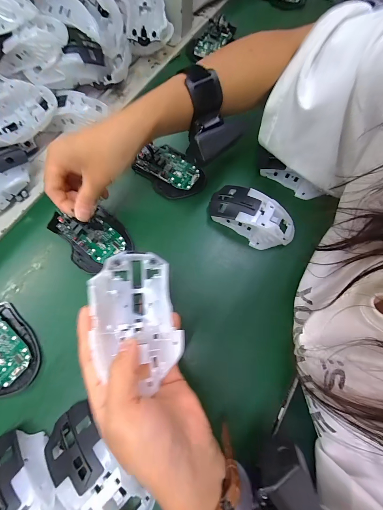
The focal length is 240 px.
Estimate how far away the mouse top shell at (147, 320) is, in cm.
20.3
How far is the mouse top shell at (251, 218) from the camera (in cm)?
31.0
